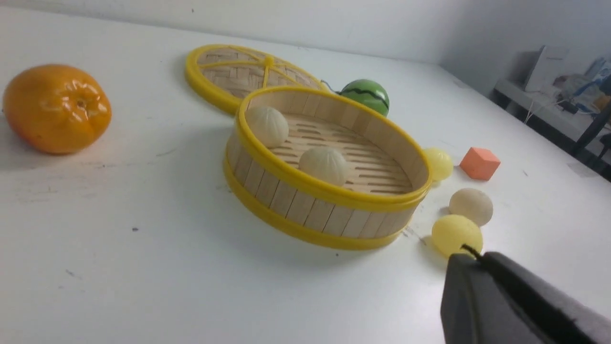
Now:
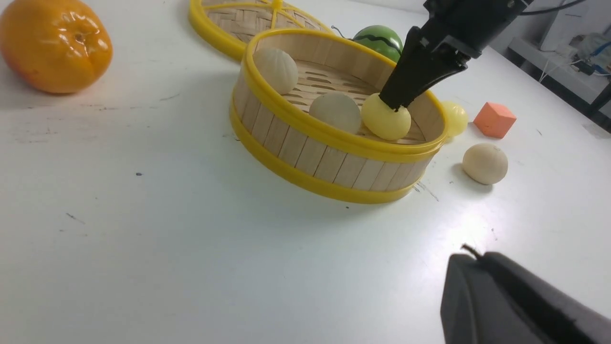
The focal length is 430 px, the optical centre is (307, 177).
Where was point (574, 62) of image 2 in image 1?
[559, 102]
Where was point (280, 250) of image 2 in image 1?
[272, 301]
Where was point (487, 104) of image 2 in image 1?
[471, 149]
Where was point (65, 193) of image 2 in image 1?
[64, 251]
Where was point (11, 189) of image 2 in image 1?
[13, 249]
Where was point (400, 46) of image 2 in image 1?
[385, 97]
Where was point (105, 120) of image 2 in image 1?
[104, 178]
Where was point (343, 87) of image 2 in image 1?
[333, 137]
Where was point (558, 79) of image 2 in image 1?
[544, 118]
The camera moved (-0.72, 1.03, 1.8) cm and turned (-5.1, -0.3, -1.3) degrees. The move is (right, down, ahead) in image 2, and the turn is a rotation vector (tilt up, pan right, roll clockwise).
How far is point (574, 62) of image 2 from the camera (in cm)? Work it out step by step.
Same point in image 1: (559, 102)
Lens distortion: small
Without the rotation = (559, 102) rotated by (5.1, 0.3, 1.3) degrees = (569, 67)
Disparity in x = 569 − 574 = -5 px, too small to triangulate
Depth by eye ≈ 127.9 cm
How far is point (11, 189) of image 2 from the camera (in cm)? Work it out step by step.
Same point in image 1: (13, 249)
Lens distortion: small
Without the rotation = (13, 249) rotated by (5.1, 0.3, 1.3) degrees = (18, 203)
Disparity in y = 203 − 189 = 14 px
Pixels from centre = 203 − 177 = 26 px
Depth = (focal length × move down − pixels from centre × move ahead) ÷ disparity = (430 × 1.03 − 26 × 1.8) ÷ 14 = (442.9 − 46.8) ÷ 14 = 396.1 ÷ 14 = 28.3 cm
